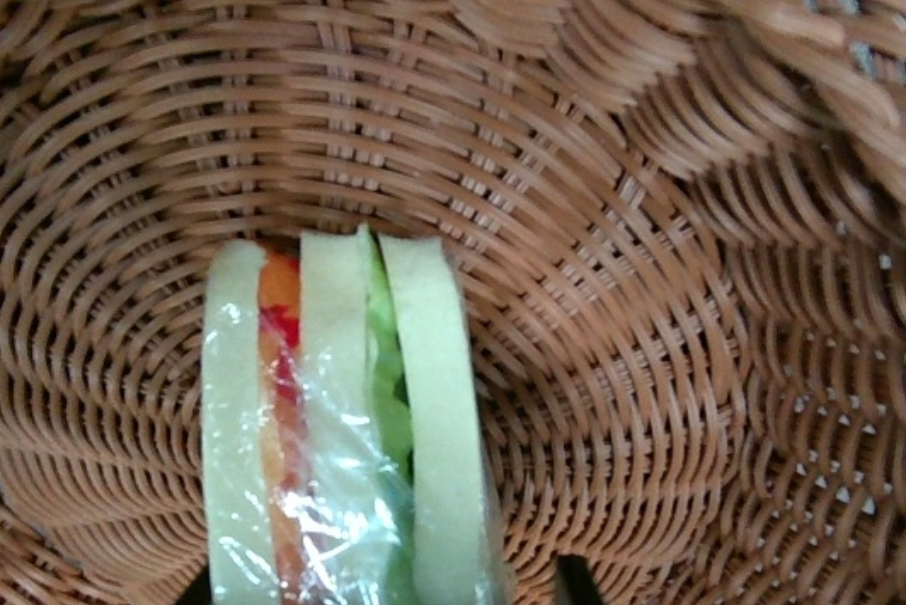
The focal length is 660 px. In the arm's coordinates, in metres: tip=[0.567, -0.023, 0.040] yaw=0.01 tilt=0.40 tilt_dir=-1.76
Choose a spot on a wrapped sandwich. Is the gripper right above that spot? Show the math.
Wrapped sandwich: pixel (348, 542)
Where the gripper would land: (416, 499)
Offset right in the image ≈ -0.004 m
Offset up in the image ≈ 0.045 m (measured parallel to the ground, though from here the point appears below the landing spot)
Image right, in the arm's axes = (cos(yaw), sin(yaw)) = (cos(0.01), sin(0.01)) = (1.000, 0.010)
Image up, in the arm's axes = (-sin(yaw), cos(yaw)) = (-0.010, 1.000)
Move = offset right × image right + offset up × image up = -0.004 × (1.000, 0.010) + 0.045 × (-0.010, 1.000) = (-0.004, 0.045) m
Target = tip + move = (0.567, -0.023) + (-0.004, 0.045) = (0.563, 0.022) m
Length of the move = √((-0.004)² + 0.045²) = 0.045 m
Lined up (within 0.02 m)? 0.045 ≥ 0.02, so no
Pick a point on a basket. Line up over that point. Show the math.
Basket: pixel (704, 372)
Where the gripper would land: (416, 499)
Offset right in the image ≈ 0.070 m
Offset up in the image ≈ 0.046 m
Image right, in the arm's axes = (cos(yaw), sin(yaw)) = (cos(0.01), sin(0.01)) = (1.000, 0.010)
Image up, in the arm's axes = (-sin(yaw), cos(yaw)) = (-0.010, 1.000)
Move = offset right × image right + offset up × image up = 0.070 × (1.000, 0.010) + 0.046 × (-0.010, 1.000) = (0.070, 0.047) m
Target = tip + move = (0.567, -0.023) + (0.070, 0.047) = (0.637, 0.024) m
Length of the move = √(0.070² + 0.047²) = 0.084 m
Lined up already (within 0.02 m)? 0.084 ≥ 0.02, so no
